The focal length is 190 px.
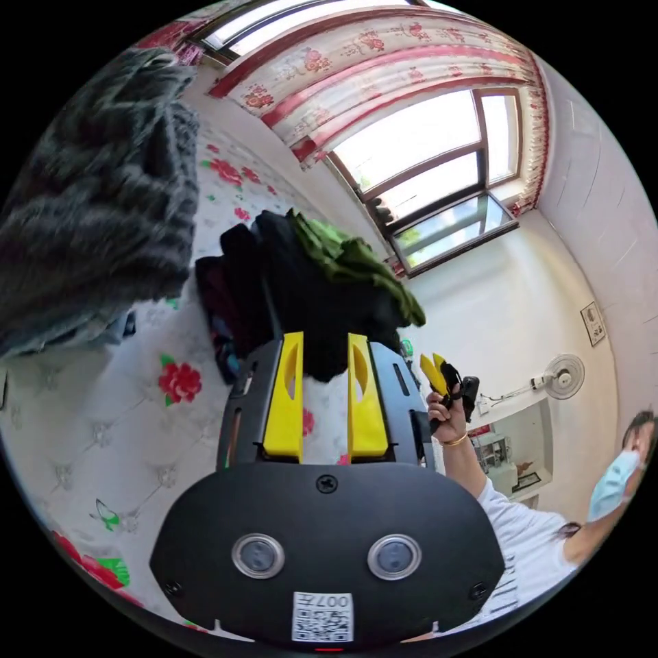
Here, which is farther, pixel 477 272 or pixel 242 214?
pixel 477 272

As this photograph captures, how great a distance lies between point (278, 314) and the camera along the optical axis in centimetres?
24.7

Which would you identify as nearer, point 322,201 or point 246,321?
point 246,321

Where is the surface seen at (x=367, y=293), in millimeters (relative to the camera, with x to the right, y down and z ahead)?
(46, -51, 234)

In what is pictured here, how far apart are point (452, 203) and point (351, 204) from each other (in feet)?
4.430

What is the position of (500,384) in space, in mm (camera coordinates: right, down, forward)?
(1931, 565, 1632)

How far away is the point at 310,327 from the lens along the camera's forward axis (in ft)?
0.779

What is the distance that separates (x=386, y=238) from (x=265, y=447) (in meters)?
2.507

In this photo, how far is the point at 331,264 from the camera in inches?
8.71

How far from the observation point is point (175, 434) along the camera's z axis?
0.245 meters

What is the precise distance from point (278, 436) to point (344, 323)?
188mm

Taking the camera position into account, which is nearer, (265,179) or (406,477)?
(406,477)

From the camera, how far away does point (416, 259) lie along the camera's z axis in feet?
7.030

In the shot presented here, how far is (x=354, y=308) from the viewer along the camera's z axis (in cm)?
23.7

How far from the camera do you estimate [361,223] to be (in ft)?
5.680

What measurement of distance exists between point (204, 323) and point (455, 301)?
2.449 m

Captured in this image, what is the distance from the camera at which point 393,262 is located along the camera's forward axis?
222.8 centimetres
